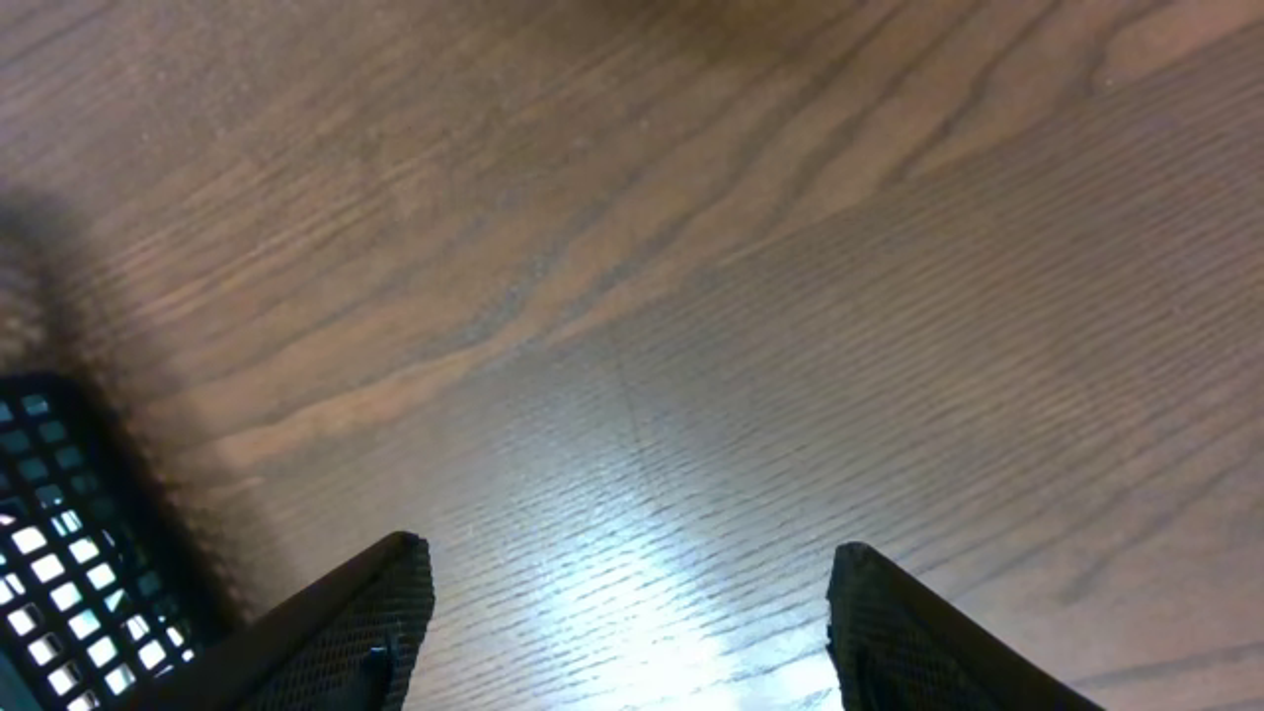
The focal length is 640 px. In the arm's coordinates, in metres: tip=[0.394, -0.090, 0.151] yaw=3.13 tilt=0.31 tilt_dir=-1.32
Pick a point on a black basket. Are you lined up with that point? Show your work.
Black basket: pixel (70, 514)
Where the gripper would land: (661, 388)
Offset right in the image ≈ -0.227 m
Offset up in the image ≈ -0.050 m
Image right, in the arm's axes = (cos(yaw), sin(yaw)) = (cos(3.13), sin(3.13)) = (-1.000, 0.012)
Image up, in the arm's axes = (-sin(yaw), cos(yaw)) = (-0.012, -1.000)
Move = offset right × image right + offset up × image up = -0.227 × (-1.000, 0.012) + (-0.050) × (-0.012, -1.000) = (0.228, 0.047) m
Target = tip + move = (0.394, -0.090) + (0.228, 0.047) = (0.622, -0.043) m
Distance to move = √(0.228² + 0.047²) = 0.233 m
Lined up (within 0.02 m)? 0.233 ≥ 0.02, so no
